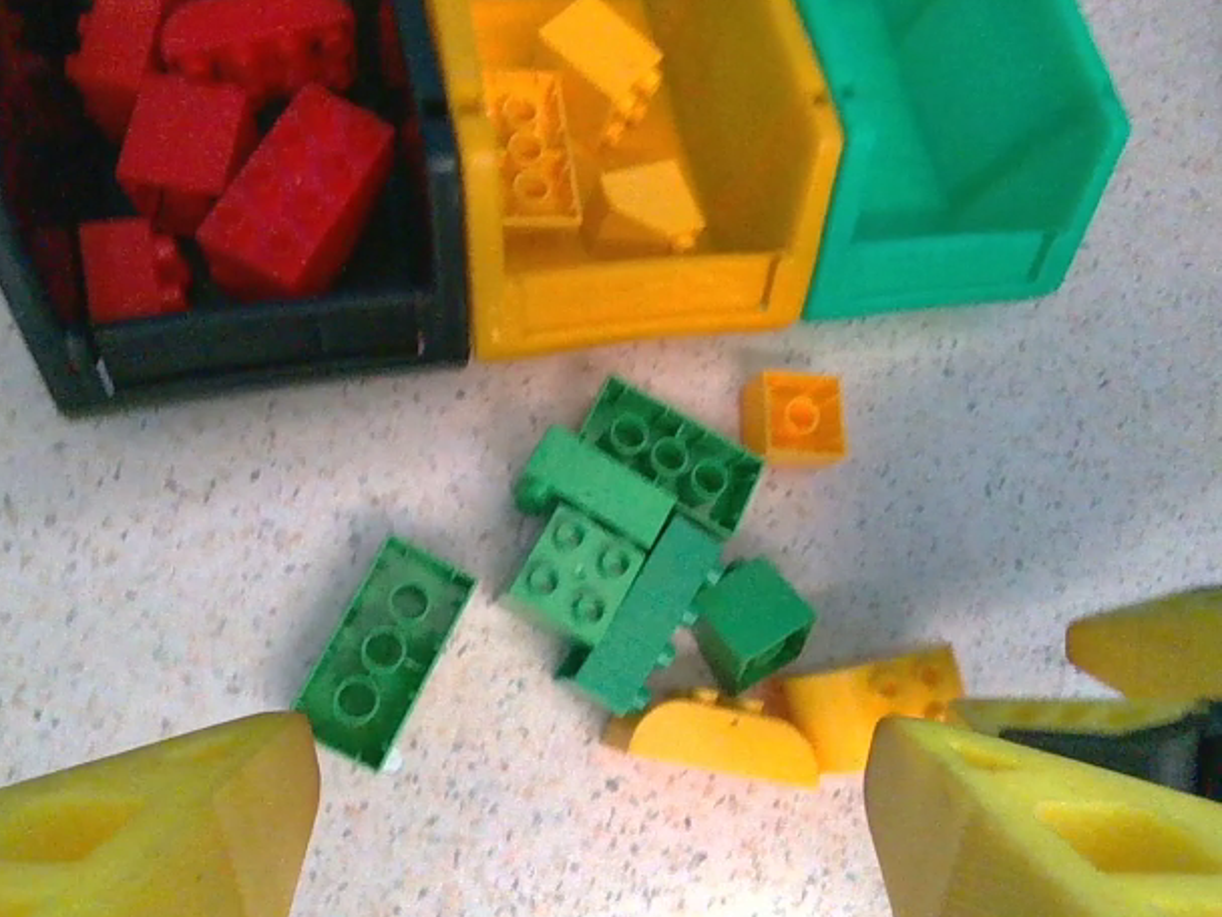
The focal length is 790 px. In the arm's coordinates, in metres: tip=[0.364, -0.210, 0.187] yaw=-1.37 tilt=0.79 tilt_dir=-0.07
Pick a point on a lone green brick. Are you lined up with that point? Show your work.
Lone green brick: pixel (382, 650)
Going straight down, the gripper lands at: (455, 720)
Gap right in the picture ≈ -0.024 m
Gap up in the picture ≈ 0.021 m
Picture right, in the arm's axes = (cos(yaw), sin(yaw)) = (cos(-1.37), sin(-1.37)) = (0.199, -0.980)
Picture up, in the arm's axes = (-sin(yaw), cos(yaw)) = (0.980, 0.199)
Move = gap right × picture right + gap up × picture up = -0.024 × (0.199, -0.980) + 0.021 × (0.980, 0.199) = (0.016, 0.028) m
Target = tip + move = (0.364, -0.210) + (0.016, 0.028) = (0.380, -0.182) m
Length of the move = √(0.016² + 0.028²) = 0.032 m
Lined up (within 0.02 m)? 0.032 ≥ 0.02, so no
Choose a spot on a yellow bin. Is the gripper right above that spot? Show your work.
Yellow bin: pixel (630, 302)
Going straight down, the gripper lands at: (455, 720)
Gap right in the picture ≈ 0.048 m
Gap up in the picture ≈ 0.133 m
Picture right, in the arm's axes = (cos(yaw), sin(yaw)) = (cos(-1.37), sin(-1.37)) = (0.199, -0.980)
Picture up, in the arm's axes = (-sin(yaw), cos(yaw)) = (0.980, 0.199)
Move = gap right × picture right + gap up × picture up = 0.048 × (0.199, -0.980) + 0.133 × (0.980, 0.199) = (0.140, -0.021) m
Target = tip + move = (0.364, -0.210) + (0.140, -0.021) = (0.504, -0.231) m
Length of the move = √(0.140² + (-0.021)²) = 0.142 m
Lined up (within 0.02 m)? 0.142 ≥ 0.02, so no
